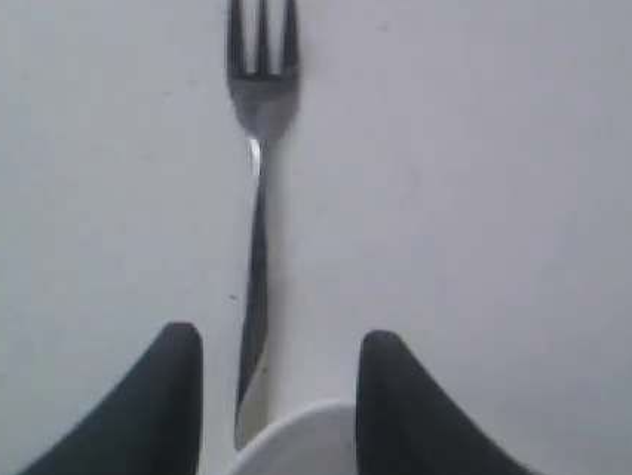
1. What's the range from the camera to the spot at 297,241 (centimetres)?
24.4 centimetres
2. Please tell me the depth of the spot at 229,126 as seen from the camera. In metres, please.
0.242 metres
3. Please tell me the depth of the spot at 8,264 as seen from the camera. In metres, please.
0.238 metres
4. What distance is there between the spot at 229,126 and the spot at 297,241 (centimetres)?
4.4 centimetres
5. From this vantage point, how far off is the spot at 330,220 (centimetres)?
24.5 centimetres
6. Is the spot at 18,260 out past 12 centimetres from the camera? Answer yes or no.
Yes
